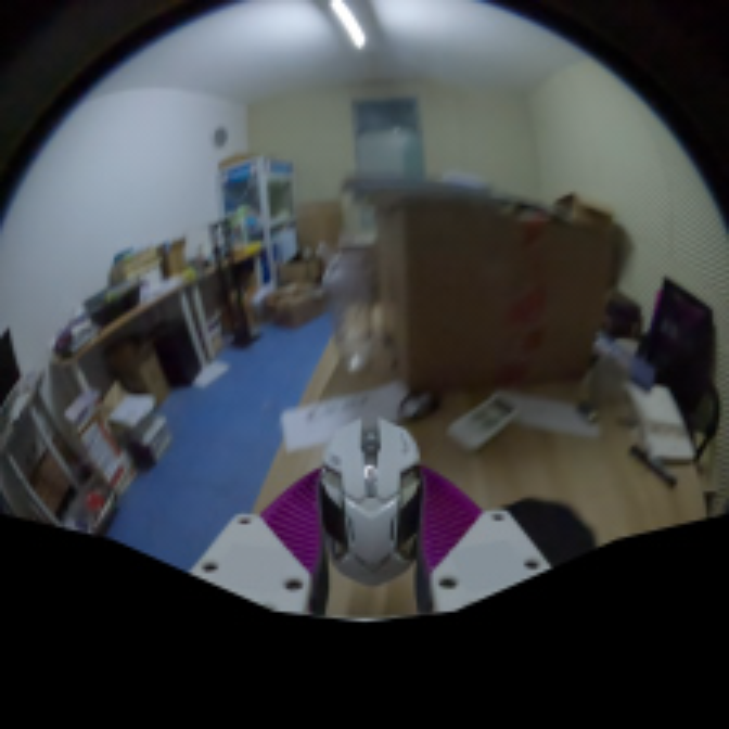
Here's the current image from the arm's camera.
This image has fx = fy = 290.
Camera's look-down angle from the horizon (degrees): 31
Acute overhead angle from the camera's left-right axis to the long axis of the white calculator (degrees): 34
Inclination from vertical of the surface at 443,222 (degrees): 3
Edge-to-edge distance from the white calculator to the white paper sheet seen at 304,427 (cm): 10
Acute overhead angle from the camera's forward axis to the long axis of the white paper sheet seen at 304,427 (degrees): 69
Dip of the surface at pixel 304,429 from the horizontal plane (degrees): 2
